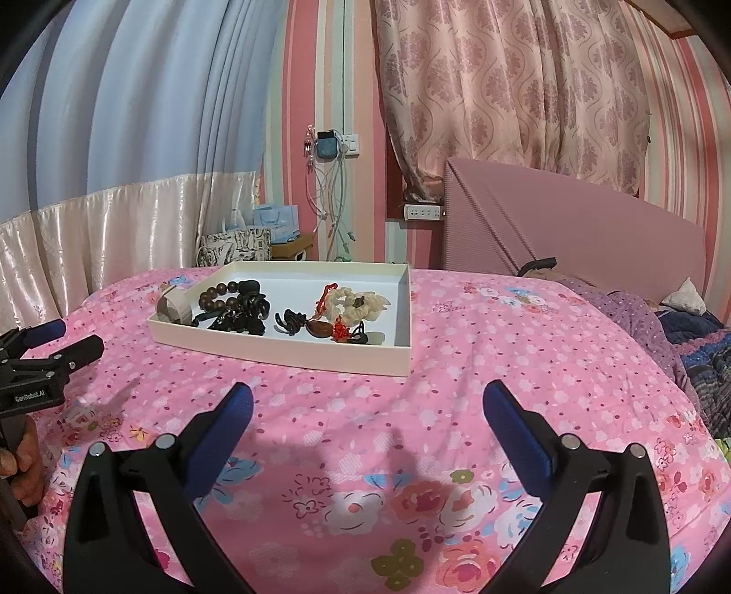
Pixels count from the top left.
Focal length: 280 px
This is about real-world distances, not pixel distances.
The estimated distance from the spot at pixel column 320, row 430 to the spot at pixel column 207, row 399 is 0.113 m.
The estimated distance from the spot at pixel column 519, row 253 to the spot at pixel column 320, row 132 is 0.926 m.
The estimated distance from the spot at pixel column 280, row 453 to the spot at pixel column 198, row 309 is 0.303 m.
